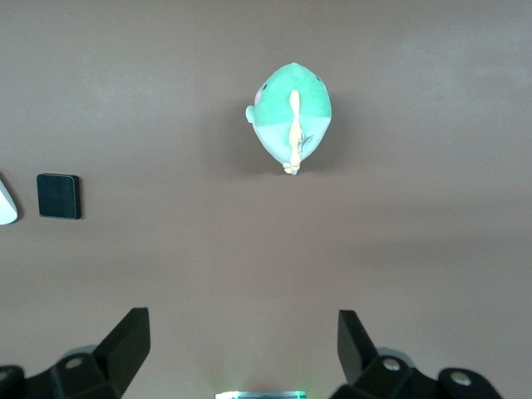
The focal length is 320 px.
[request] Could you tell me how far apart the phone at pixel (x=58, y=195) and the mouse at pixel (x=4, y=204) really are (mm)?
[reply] About 112 mm.
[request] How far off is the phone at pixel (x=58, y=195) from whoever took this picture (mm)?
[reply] About 602 mm.
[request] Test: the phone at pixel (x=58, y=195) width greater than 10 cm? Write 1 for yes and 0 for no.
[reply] 0
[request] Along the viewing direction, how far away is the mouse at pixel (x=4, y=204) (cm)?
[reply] About 61.1 cm.
